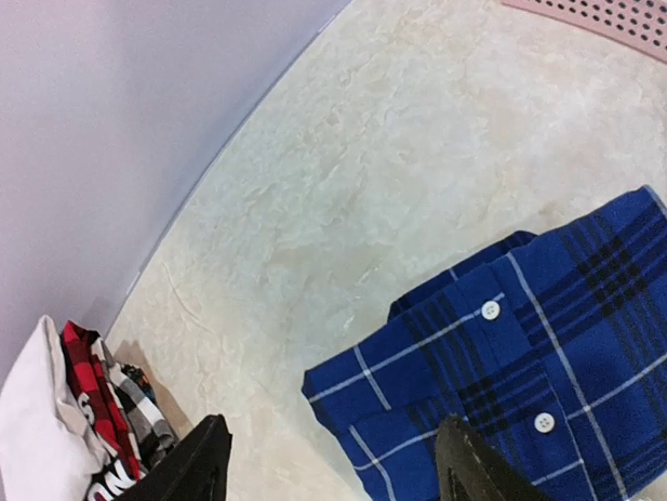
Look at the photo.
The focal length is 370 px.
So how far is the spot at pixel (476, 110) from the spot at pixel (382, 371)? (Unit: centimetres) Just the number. 27
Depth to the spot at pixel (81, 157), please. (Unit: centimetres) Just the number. 39
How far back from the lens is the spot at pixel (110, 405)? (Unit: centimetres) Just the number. 32
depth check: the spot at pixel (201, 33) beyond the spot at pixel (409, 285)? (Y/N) Y
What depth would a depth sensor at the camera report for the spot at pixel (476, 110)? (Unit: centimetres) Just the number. 34
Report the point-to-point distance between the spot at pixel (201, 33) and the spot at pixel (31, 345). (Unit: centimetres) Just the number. 45
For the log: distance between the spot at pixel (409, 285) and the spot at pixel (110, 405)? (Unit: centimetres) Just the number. 34
